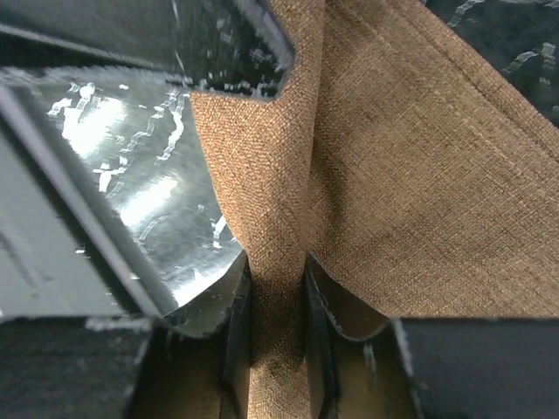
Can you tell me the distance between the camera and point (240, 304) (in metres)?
0.091

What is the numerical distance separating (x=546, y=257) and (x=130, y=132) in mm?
184

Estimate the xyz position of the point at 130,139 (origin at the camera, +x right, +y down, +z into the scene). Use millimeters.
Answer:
(-76, -37, 171)

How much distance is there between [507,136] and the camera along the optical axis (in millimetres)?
110

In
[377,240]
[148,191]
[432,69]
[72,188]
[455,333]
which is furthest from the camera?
[72,188]

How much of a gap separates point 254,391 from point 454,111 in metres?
0.120

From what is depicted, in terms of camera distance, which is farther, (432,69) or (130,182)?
(130,182)

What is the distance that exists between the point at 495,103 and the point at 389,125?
0.033 meters

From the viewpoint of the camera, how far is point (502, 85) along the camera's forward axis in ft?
0.353

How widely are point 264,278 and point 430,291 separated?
2.65 inches

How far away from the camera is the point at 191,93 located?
12.6 centimetres

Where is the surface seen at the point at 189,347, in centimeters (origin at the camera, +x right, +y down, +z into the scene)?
(-1.2, 1.8, 4.5)

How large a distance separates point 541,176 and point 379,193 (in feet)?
0.169

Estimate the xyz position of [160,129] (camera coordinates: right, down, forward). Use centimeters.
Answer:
(-5.8, -4.0, 16.2)

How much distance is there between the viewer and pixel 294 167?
0.359ft

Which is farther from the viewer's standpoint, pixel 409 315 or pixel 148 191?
pixel 148 191

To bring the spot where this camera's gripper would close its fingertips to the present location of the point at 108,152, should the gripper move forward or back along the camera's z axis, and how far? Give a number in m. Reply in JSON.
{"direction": "forward", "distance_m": 0.029}

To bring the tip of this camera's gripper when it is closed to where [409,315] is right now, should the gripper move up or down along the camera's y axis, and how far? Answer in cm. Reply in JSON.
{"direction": "down", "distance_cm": 2.2}

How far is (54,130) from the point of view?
0.619 feet

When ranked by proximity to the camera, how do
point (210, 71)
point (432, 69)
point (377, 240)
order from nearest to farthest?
point (210, 71), point (432, 69), point (377, 240)

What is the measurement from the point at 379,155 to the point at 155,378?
0.107 m

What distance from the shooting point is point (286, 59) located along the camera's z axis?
0.065m

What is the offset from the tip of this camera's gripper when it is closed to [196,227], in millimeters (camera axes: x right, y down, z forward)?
(-42, -12, 22)

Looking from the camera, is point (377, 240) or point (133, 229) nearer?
point (377, 240)

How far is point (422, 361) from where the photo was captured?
0.109 ft

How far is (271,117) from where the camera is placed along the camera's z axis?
105 millimetres

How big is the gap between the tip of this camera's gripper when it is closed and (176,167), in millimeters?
66
